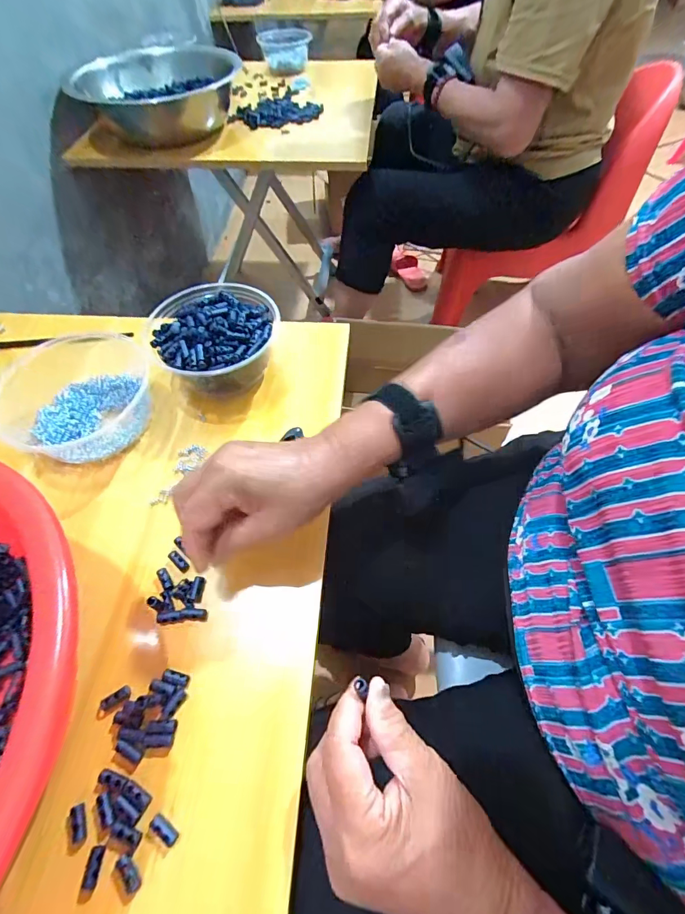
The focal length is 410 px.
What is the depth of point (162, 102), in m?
0.720
